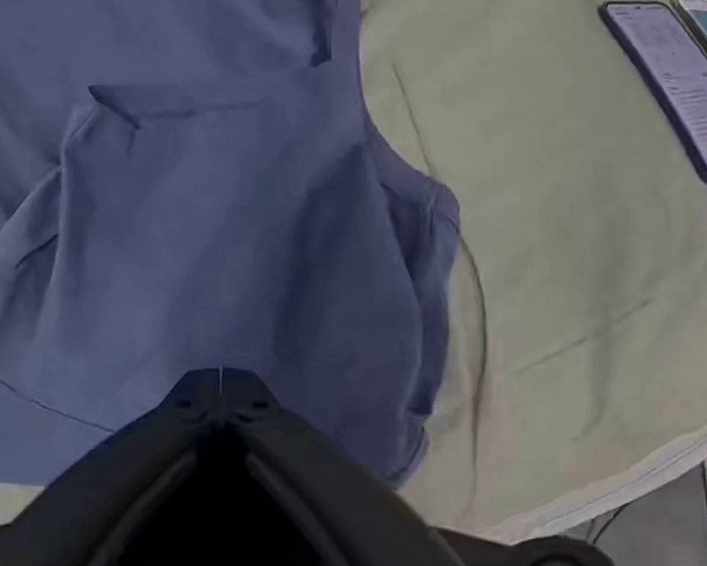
how far away is the point at 500,506 from the point at 392,32
Report lengths in inches. Answer: roughly 10.5 inches
Give the depth of the point at 531,447 relative to the camera. Report lengths in inches. Answer: roughly 7.9 inches
In this picture, how far from the camera is the point at 107,140? Report lengths in inches. Answer: roughly 8.5 inches
Which is nearer to the camera, would you say: the point at 348,362 or the point at 583,187? Answer: the point at 348,362
For this image, is the point at 500,506 less than 4.7 inches away from the camera? (yes/no) Answer: no
Depth to the point at 392,32, please. Report lengths in inches. Answer: roughly 11.2 inches
How far is the point at 485,316 from where the picture was taken? Report lengths in inches. Answer: roughly 8.7 inches
Tell me how far it is between the point at 583,187 and the point at 531,447. Report lengths in inches. Answer: roughly 5.3 inches
